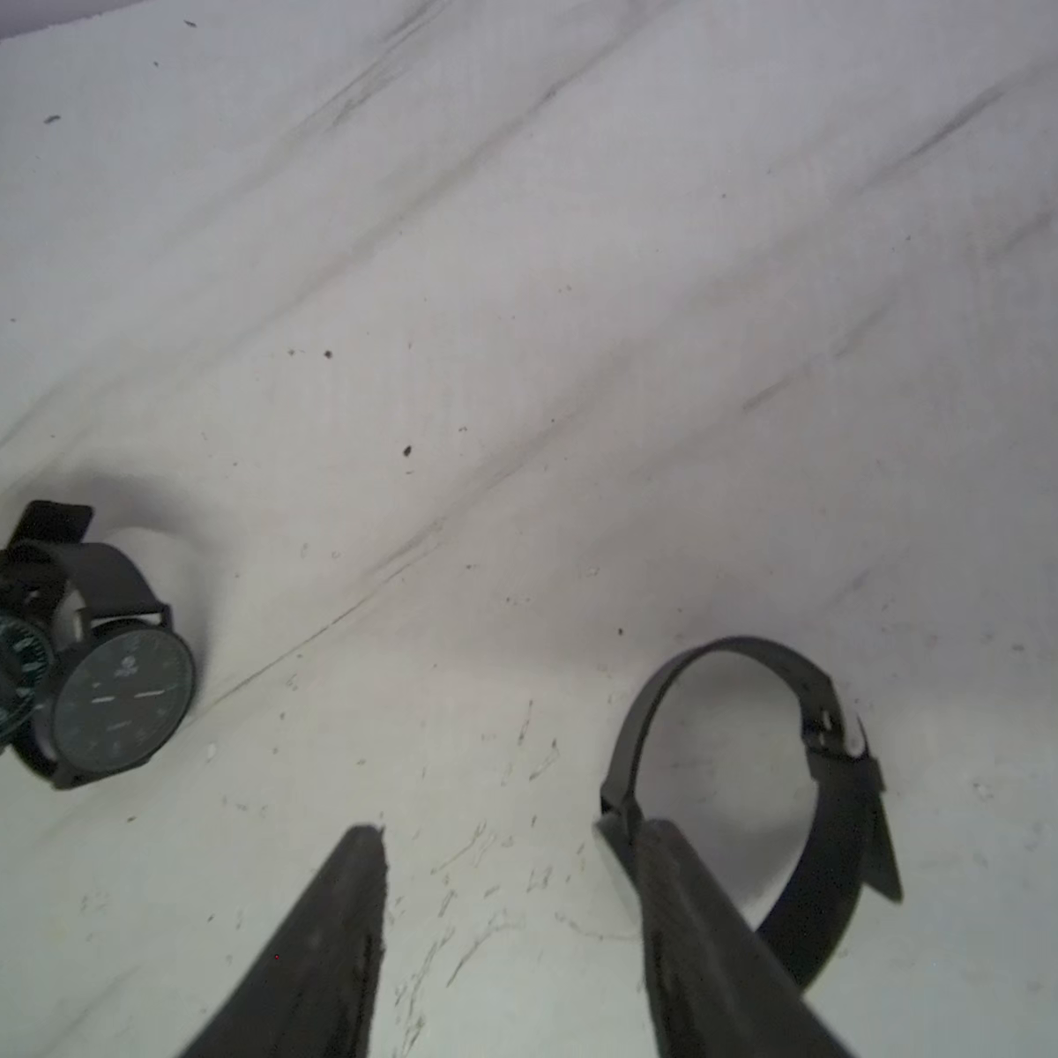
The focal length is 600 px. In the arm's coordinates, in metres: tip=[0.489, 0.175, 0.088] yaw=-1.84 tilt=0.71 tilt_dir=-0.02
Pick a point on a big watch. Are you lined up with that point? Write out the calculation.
Big watch: pixel (118, 692)
Where the gripper would land if it went straight down: (559, 776)
Error right in the picture ≈ -0.120 m
Error up in the picture ≈ 0.019 m
Picture right, in the arm's axes = (cos(yaw), sin(yaw)) = (cos(-1.84), sin(-1.84)) = (-0.266, -0.964)
Picture up, in the arm's axes = (-sin(yaw), cos(yaw)) = (0.964, -0.266)
Move = error right × picture right + error up × picture up = -0.120 × (-0.266, -0.964) + 0.019 × (0.964, -0.266) = (0.050, 0.111) m
Target = tip + move = (0.489, 0.175) + (0.050, 0.111) = (0.539, 0.286) m
Length of the move = √(0.050² + 0.111²) = 0.122 m
Lined up (within 0.02 m)? 0.122 ≥ 0.02, so no
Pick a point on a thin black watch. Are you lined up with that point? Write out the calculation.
Thin black watch: pixel (846, 857)
Where the gripper would land if it went straight down: (559, 776)
Error right in the picture ≈ 0.067 m
Error up in the picture ≈ -0.012 m
Picture right, in the arm's axes = (cos(yaw), sin(yaw)) = (cos(-1.84), sin(-1.84)) = (-0.266, -0.964)
Picture up, in the arm's axes = (-sin(yaw), cos(yaw)) = (0.964, -0.266)
Move = error right × picture right + error up × picture up = 0.067 × (-0.266, -0.964) + (-0.012) × (0.964, -0.266) = (-0.029, -0.061) m
Target = tip + move = (0.489, 0.175) + (-0.029, -0.061) = (0.460, 0.114) m
Length of the move = √((-0.029)² + (-0.061)²) = 0.068 m
Lined up (within 0.02 m)? 0.068 ≥ 0.02, so no
